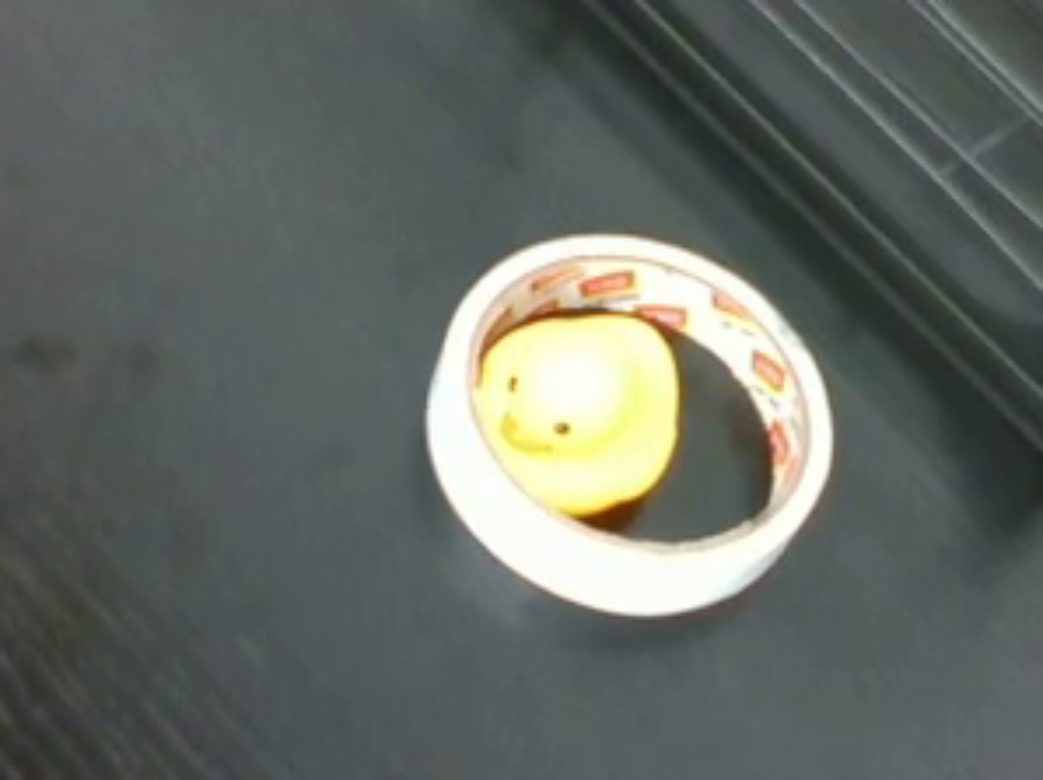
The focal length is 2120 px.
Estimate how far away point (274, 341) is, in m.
0.483
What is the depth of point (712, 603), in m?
0.481
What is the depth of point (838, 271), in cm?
54.7
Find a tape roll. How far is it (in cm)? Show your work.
Pixel: (586, 564)
Edges: (450, 327), (802, 523)
Span in pixels = sqrt((802 - 450)^2 + (523 - 327)^2) = 403 px
Actual span: about 9.0 cm
Distance = focal length * actual span / span in pixels = 2120 * 9.0 / 403 = 47.3 cm
